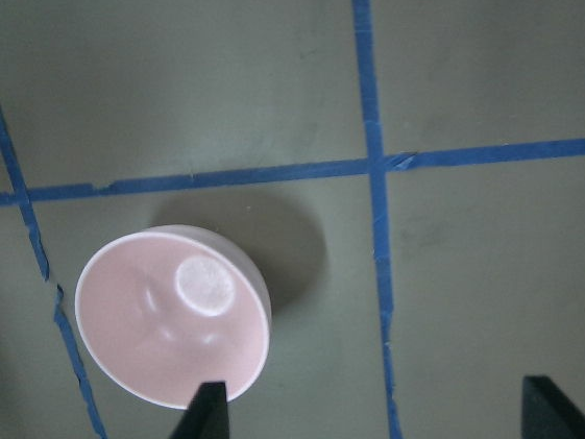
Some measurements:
tool tip to the bowl near (172, 307): 22 centimetres
